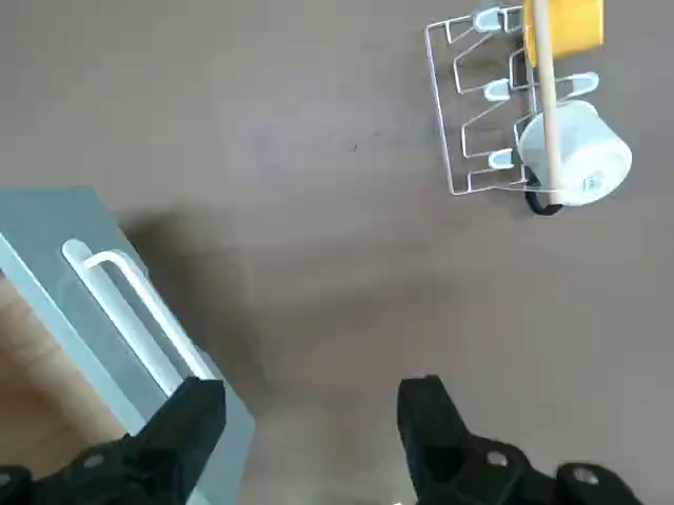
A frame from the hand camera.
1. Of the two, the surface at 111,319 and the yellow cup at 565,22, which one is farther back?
The yellow cup at 565,22.
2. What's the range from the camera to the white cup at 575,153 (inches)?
16.8 inches.
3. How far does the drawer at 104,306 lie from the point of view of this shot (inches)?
12.9 inches.
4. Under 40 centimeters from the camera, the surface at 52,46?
Nope.
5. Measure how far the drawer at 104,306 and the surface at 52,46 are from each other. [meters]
0.415 meters.
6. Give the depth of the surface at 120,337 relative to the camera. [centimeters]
33.2 centimeters.
